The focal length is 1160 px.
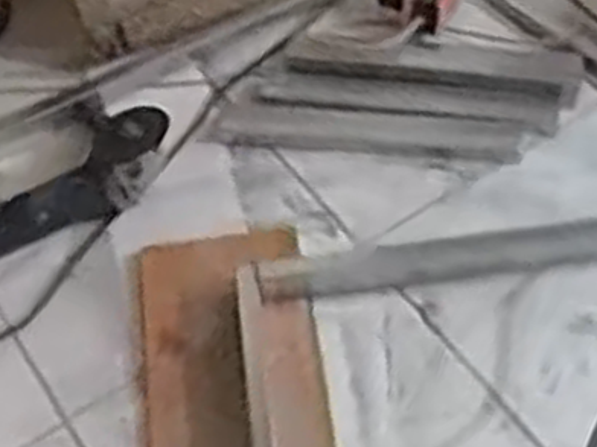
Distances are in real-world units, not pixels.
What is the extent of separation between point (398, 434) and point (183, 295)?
336 mm

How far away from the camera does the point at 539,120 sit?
5.528 feet

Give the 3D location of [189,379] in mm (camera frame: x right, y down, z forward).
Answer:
(-135, 193, 1437)

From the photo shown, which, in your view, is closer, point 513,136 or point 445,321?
point 445,321

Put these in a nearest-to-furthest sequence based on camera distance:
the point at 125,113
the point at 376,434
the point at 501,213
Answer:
1. the point at 376,434
2. the point at 501,213
3. the point at 125,113

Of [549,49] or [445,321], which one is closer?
[445,321]

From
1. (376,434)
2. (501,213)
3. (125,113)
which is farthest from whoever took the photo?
(125,113)

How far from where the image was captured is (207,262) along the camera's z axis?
5.073 feet

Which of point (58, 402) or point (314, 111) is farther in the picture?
point (314, 111)

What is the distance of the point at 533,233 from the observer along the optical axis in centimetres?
151.9

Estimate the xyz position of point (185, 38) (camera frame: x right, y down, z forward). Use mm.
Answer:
(-176, -287, 1788)

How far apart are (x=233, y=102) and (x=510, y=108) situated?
0.416 m

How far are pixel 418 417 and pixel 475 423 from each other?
68 mm

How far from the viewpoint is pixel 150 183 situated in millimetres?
1580

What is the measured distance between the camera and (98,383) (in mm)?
1460

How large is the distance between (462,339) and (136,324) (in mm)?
419

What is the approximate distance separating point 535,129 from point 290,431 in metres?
0.606

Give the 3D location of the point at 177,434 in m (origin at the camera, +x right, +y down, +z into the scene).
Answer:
(-0.145, 0.252, 1.393)

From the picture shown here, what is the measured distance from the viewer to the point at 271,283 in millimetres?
1494

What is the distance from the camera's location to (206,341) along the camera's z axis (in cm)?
145.9

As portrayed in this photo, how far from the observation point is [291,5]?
6.123ft

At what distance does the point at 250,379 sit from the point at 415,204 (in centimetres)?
35.6

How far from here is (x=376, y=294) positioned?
1.486 m
